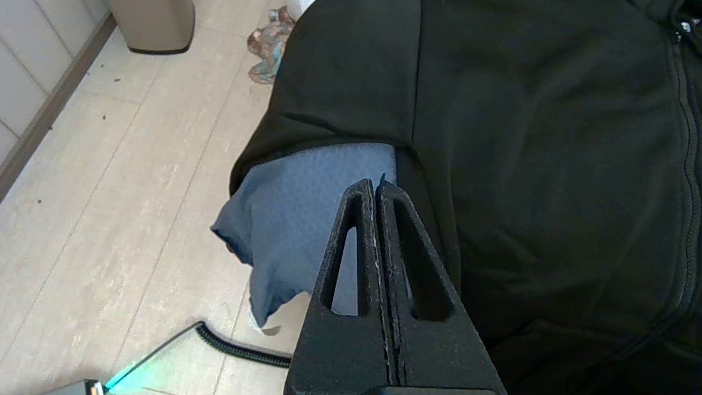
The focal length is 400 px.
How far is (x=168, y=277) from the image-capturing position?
86.1cm

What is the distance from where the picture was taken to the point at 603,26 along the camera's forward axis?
414 millimetres

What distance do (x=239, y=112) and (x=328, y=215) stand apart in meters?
0.823

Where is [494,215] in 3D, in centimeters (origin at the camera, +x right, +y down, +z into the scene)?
(11.6, 1.5, 32.9)

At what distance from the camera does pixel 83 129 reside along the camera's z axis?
3.333 ft

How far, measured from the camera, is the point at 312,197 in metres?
0.353

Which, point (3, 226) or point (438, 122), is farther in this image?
point (3, 226)

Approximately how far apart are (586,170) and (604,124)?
0.171 feet

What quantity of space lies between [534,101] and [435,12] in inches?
4.99

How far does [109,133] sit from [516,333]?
1052 mm

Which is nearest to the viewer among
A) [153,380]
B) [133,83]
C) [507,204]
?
[507,204]

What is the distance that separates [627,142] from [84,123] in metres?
1.159

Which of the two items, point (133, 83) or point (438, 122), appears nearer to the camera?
point (438, 122)

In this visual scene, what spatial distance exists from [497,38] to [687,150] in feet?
0.632

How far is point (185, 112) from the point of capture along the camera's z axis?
1.070 m

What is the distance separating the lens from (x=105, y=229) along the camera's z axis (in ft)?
2.949

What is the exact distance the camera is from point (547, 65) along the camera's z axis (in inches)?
14.75

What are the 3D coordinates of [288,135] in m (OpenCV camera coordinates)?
(-0.055, -0.053, 0.351)

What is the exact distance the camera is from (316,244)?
14.37 inches

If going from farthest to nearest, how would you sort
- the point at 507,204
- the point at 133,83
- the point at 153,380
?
the point at 133,83 → the point at 153,380 → the point at 507,204

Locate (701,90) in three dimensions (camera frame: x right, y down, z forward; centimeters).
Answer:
(33.1, -10.1, 39.0)

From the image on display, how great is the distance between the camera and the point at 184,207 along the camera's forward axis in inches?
37.21

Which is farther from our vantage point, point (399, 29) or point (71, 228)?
point (71, 228)
